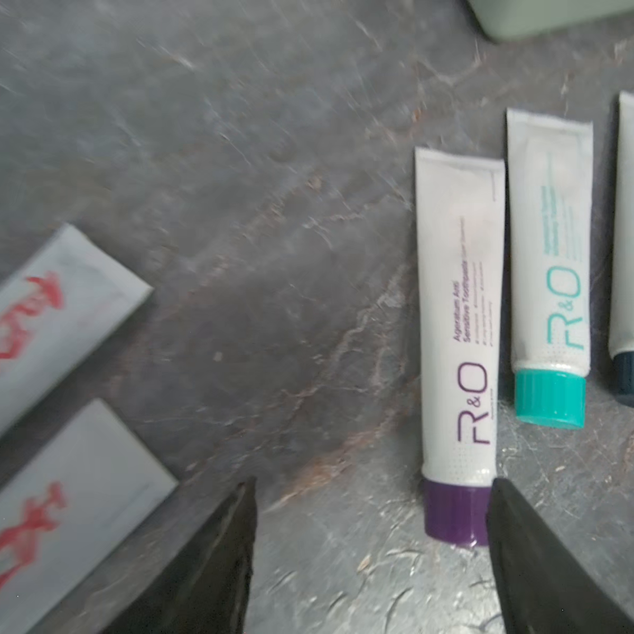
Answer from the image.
### How far above or below the gripper's pointing line does the white toothpaste tube at (461,183) sit in the in-hand camera? Roughly is fine. Say it as you would aloud.
Up by six centimetres.

### In this wrist-cam shot, is the white toothpaste tube at (461,183) on the left or the right side of the fingers?
Right.

### How far is the red-scribbled toothpaste tube at (17,344) from my fingertips? Roughly is fine. Say it as you would aloud.
Fifteen centimetres.

### Still short of the white toothpaste tube at (461,183) after the jaws advance 20 centimetres straight ahead? Return a boolean.
False

